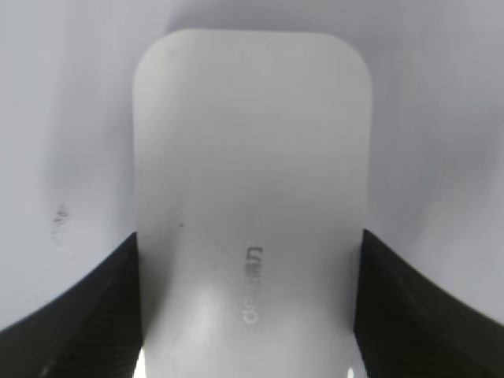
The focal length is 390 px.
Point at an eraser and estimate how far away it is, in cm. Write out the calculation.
Location: (252, 157)
Endpoints: (136, 203), (365, 203)
Span in pixels = 365 - 136 = 229 px
True span: about 6.3 cm
Distance = focal length * true span / span in pixels = 390 * 6.3 / 229 = 10.7 cm
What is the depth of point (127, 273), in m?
0.092
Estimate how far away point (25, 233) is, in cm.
13.4
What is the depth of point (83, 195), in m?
0.132
